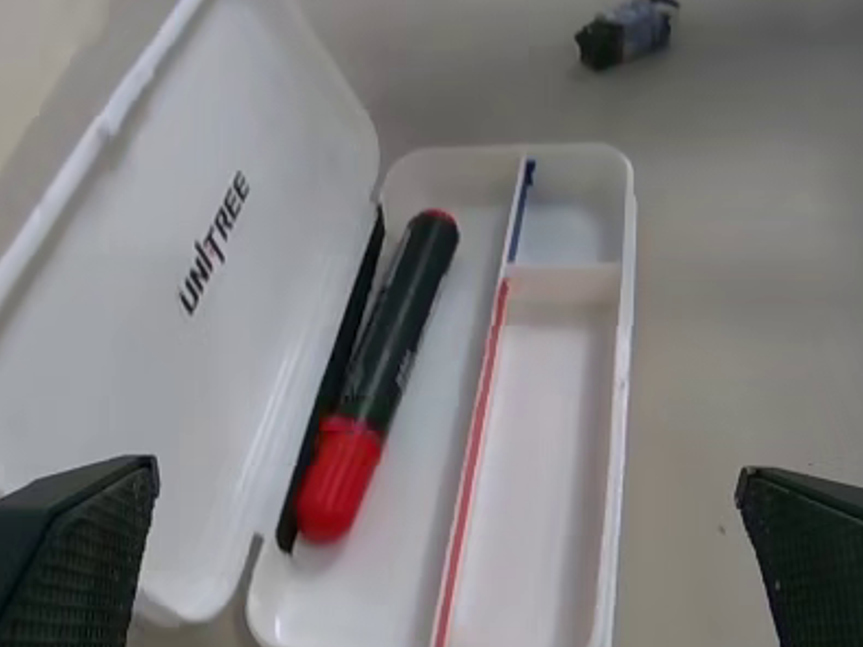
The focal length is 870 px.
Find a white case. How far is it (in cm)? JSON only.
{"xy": [547, 475], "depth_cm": 23.6}
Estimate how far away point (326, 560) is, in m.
0.24
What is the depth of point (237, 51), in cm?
25.5
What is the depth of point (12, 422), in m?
0.17
